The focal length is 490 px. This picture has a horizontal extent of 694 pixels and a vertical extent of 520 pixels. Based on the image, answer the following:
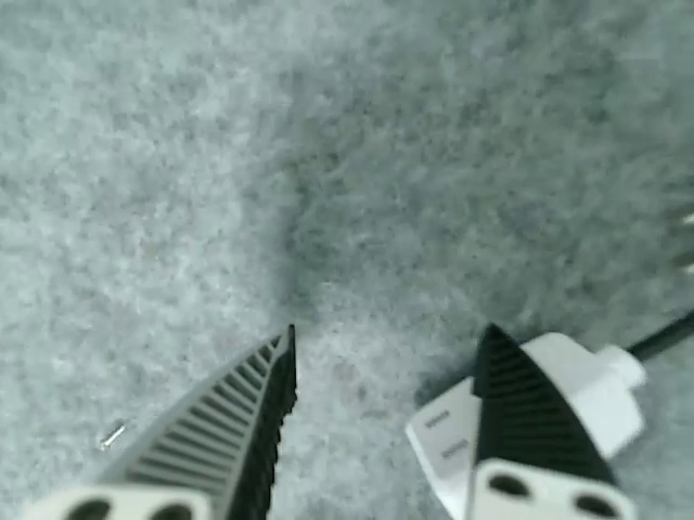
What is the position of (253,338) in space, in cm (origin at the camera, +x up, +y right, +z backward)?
(-2.0, -2.4, -12.6)

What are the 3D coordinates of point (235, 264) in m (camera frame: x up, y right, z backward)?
(-0.001, -0.026, -0.118)

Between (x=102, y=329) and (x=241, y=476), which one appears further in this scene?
(x=102, y=329)

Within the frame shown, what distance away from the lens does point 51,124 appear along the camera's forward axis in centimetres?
10.4

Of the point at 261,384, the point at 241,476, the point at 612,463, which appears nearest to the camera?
the point at 241,476

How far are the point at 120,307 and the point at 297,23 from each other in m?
0.078

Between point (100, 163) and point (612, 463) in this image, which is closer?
point (100, 163)

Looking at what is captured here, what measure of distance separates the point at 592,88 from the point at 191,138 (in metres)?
0.088

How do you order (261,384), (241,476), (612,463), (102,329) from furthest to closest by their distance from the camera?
(612,463) > (102,329) > (261,384) > (241,476)

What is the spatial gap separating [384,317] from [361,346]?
10 millimetres

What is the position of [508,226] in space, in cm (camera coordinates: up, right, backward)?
(0.8, 3.9, -11.8)

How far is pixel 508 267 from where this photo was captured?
0.122 m

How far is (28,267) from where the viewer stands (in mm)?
116

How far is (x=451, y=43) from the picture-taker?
0.103 m

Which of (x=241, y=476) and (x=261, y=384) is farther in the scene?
(x=261, y=384)

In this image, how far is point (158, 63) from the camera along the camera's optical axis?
0.101 meters

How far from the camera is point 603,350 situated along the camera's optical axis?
127mm

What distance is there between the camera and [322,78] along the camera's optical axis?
4.10 inches

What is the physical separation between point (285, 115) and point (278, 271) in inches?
1.44

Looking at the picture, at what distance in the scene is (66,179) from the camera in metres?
0.109

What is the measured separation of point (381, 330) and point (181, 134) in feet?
0.220

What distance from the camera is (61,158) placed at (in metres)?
0.107

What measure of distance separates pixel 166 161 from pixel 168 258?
0.90 inches
